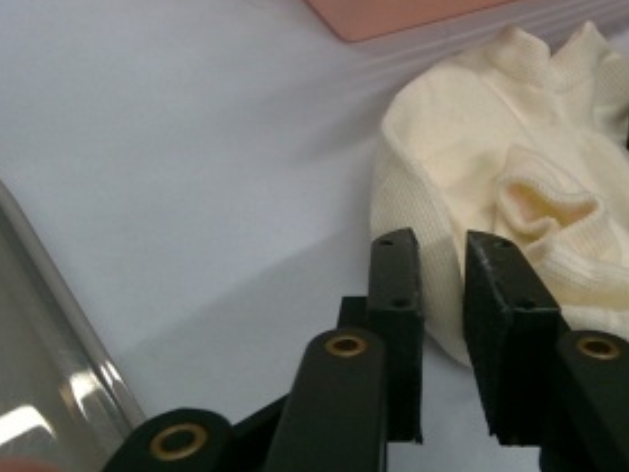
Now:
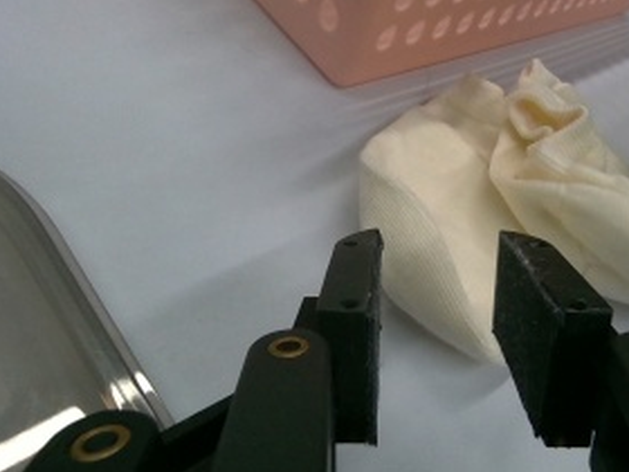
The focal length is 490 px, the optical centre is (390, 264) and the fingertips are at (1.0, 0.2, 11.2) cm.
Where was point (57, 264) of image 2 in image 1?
[16, 247]
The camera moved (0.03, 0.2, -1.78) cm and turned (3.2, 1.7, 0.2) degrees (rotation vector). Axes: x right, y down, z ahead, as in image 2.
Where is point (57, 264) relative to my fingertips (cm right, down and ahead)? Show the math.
Match in image 1: (16, 247)
Lens distortion: small
With the camera's turn undone = (16, 247) rotated by (-3.2, -1.7, -0.2) degrees = (-7, 276)
Disparity in x = -7 − 57 = -64 px
Pixels from centre = -7 − 390 = -397 px
Depth = (focal length × move right − pixels from centre × move ahead) ÷ disparity = (490 × 0.03 − (-397) × (-1.78)) ÷ (-64) = (14.7 − 706.66) ÷ (-64) = -691.96 ÷ (-64) = 10.8 cm
Right of the camera = (x − centre x) × depth ÷ focal length = (57 − 390) × 10.8 ÷ 490 = -7.3 cm
Down from the camera = (y − centre y) × depth ÷ focal length = (264 − 264) × 10.8 ÷ 490 = 0.0 cm
From the fingertips = (right, down, depth) − fingertips = (-7.3, 0.0, 10.8) − (1.0, 0.2, 11.2) = (-8.3, -0.2, -0.4) cm
Would closing now pinch that exact spot? no
